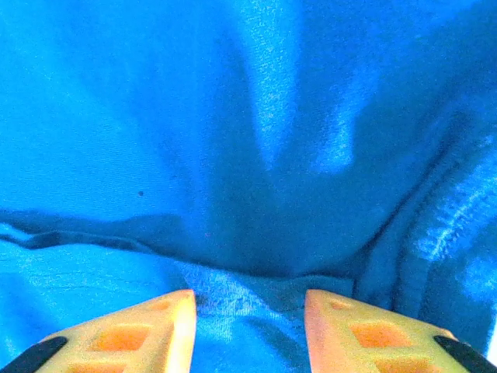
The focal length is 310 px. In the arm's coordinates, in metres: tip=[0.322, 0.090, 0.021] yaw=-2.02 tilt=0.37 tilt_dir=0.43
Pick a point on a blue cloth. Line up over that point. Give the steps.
Blue cloth: pixel (251, 153)
Where the gripper would land: (250, 305)
Offset right in the picture ≈ -0.002 m
Offset up in the picture ≈ 0.046 m
Picture right, in the arm's axes = (cos(yaw), sin(yaw)) = (cos(-2.02), sin(-2.02)) = (-0.434, -0.901)
Picture up, in the arm's axes = (-sin(yaw), cos(yaw)) = (0.901, -0.434)
Move = offset right × picture right + offset up × picture up = -0.002 × (-0.434, -0.901) + 0.046 × (0.901, -0.434) = (0.042, -0.018) m
Goal = tip + move = (0.322, 0.090) + (0.042, -0.018) = (0.364, 0.072) m
Distance to move = √(0.042² + (-0.018)²) = 0.046 m
Lined up before moving (within 0.02 m)? 0.046 ≥ 0.02, so no
